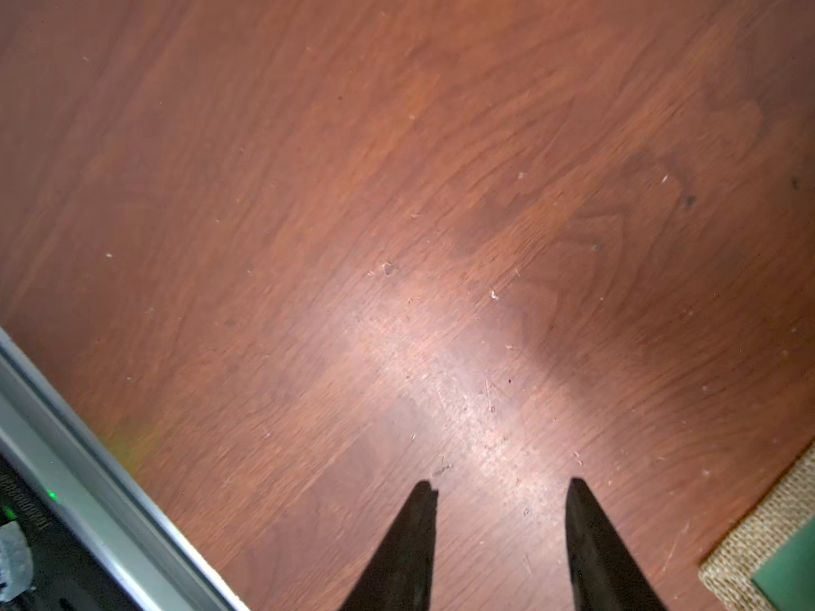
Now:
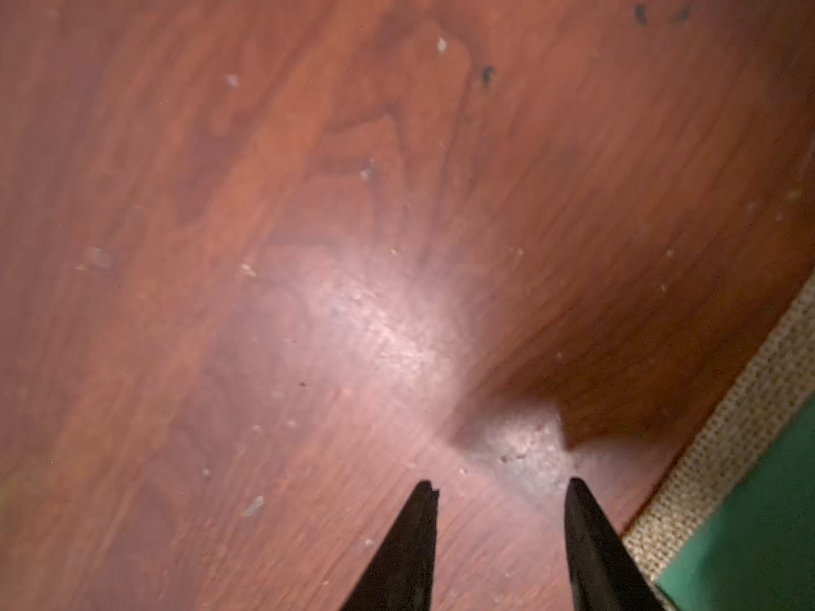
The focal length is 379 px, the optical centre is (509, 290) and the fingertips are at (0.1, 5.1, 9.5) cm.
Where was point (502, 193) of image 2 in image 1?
[685, 273]
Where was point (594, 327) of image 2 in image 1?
[732, 373]
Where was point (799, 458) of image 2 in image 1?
out of view
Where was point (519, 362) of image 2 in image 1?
[674, 388]
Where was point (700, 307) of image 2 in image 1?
[809, 369]
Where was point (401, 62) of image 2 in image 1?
[636, 184]
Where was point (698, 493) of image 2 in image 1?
[795, 506]
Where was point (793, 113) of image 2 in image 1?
out of view
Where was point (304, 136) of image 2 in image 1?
[558, 217]
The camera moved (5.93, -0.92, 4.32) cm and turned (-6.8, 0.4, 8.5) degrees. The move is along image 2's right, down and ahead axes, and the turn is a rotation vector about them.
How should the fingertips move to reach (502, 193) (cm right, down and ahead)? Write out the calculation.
In image 1: (685, 273)
Lens distortion: small
Corrected for the turn = (685, 273) rotated by (6.8, -0.4, -8.5) degrees = (677, 202)
Shift in x = 677 - 502 = 175 px
Pixels from centre = 677 - 509 = 168 px
Depth = (focal length · move right - pixels from centre · move ahead) / shift = (379 · 5.93 - 168 · 4.32) / 175 = (2247.47 - 725.76) / 175 = 1521.71 / 175 = 8.7 cm
Right of the camera = (x - centre x) · depth / focal length = (502 - 509) · 8.7 / 379 = -0.2 cm
Down from the camera = (y - centre y) · depth / focal length = (193 - 290) · 8.7 / 379 = -2.2 cm
From the fingertips = (right, down, depth) - fingertips = (-0.2, -2.2, 8.7) - (0.1, 5.1, 9.5) = (-0.3, -7.3, -0.8) cm
Between the fingers? no
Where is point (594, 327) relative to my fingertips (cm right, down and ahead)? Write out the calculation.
In image 1: (732, 373)
Lens distortion: small
Corrected for the turn = (732, 373) rotated by (6.8, -0.4, -8.5) degrees = (732, 294)
Shift in x = 732 - 594 = 138 px
Pixels from centre = 732 - 509 = 223 px
Depth = (focal length · move right - pixels from centre · move ahead) / shift = (379 · 5.93 - 223 · 4.32) / 138 = (2247.47 - 963.36) / 138 = 1284.11 / 138 = 9.3 cm
Right of the camera = (x - centre x) · depth / focal length = (594 - 509) · 9.3 / 379 = 2.1 cm
Down from the camera = (y - centre y) · depth / focal length = (327 - 290) · 9.3 / 379 = 0.9 cm
From the fingertips = (right, down, depth) - fingertips = (2.1, 0.9, 9.3) - (0.1, 5.1, 9.5) = (2.0, -4.2, -0.2) cm
Between the fingers? no
